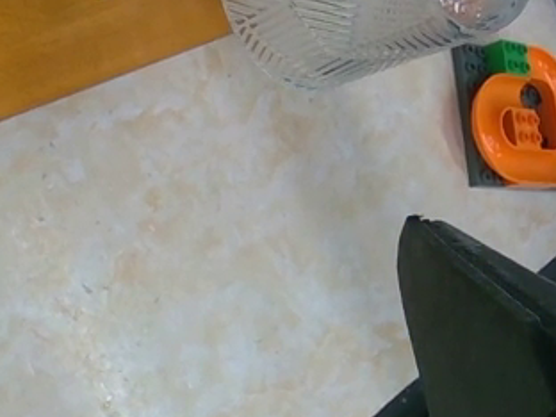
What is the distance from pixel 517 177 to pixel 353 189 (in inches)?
6.47

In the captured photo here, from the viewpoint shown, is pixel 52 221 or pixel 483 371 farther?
pixel 52 221

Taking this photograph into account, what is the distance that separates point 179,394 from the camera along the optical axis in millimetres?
478

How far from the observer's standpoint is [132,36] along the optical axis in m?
0.470

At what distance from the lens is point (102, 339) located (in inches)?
17.79

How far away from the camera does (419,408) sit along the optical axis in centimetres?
60.8

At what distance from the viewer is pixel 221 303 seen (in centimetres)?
50.6

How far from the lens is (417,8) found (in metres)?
0.207

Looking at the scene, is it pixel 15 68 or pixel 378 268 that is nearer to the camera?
pixel 15 68

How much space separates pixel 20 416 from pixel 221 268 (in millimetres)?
158

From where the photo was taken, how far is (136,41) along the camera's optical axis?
1.546 ft

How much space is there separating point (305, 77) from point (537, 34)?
0.600 m

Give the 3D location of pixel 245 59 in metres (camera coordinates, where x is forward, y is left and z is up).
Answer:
(0.548, 0.025, 0.107)

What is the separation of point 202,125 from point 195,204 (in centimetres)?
5.4

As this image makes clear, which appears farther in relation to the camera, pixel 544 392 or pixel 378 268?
pixel 378 268

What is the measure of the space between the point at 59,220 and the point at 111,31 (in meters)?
0.120

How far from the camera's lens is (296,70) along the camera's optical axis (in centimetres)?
24.5

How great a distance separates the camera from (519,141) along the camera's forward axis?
26.78 inches

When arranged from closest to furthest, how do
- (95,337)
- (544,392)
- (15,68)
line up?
(544,392)
(15,68)
(95,337)

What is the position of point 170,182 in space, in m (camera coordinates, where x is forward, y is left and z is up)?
(0.496, 0.071, 0.017)

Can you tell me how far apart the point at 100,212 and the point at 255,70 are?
0.537 feet

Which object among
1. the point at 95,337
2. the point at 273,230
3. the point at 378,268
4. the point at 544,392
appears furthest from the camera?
the point at 378,268

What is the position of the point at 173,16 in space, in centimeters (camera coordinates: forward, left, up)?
(49.1, 6.9, 12.5)
